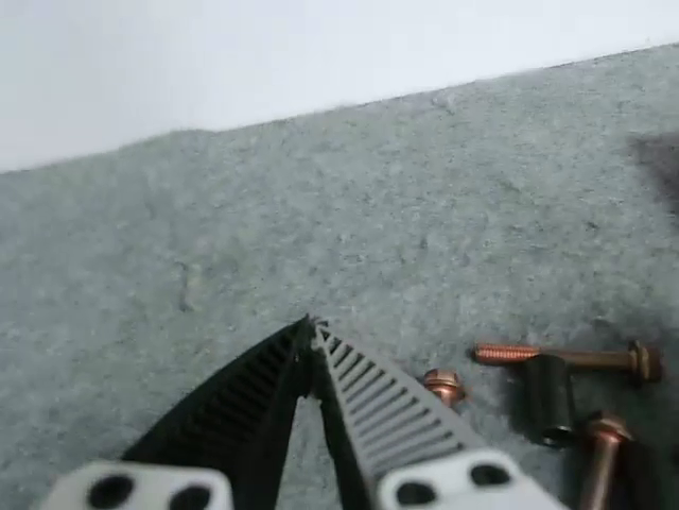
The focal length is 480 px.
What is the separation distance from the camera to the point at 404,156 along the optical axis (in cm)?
35.5

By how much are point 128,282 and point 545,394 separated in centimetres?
24.0

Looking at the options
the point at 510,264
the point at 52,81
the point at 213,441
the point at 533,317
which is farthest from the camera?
the point at 52,81

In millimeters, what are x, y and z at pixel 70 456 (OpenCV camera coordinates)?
(-120, 90, 216)

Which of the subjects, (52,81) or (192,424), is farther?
(52,81)

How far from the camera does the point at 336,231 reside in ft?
1.00

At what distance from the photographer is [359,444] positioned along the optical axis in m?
0.08

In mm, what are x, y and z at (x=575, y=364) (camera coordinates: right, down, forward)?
(100, 46, 203)

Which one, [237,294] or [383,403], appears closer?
[383,403]

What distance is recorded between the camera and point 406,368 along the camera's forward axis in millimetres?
223

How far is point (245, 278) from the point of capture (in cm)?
28.3

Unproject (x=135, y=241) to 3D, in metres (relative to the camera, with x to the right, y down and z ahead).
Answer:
(-0.138, -0.010, 0.327)

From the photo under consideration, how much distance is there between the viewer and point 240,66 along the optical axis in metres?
0.40

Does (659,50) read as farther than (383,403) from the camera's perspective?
Yes

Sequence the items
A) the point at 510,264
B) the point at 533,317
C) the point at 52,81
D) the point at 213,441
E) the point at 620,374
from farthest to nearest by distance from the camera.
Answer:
the point at 52,81, the point at 510,264, the point at 533,317, the point at 620,374, the point at 213,441

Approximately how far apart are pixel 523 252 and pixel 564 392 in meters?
0.10

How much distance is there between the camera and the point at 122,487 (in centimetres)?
7.1

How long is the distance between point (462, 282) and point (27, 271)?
282mm

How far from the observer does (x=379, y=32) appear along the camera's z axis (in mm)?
395

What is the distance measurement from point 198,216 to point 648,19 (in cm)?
41.2

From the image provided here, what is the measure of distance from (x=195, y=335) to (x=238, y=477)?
0.625 feet

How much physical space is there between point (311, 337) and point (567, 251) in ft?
0.63

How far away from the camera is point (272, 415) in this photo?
0.304 feet
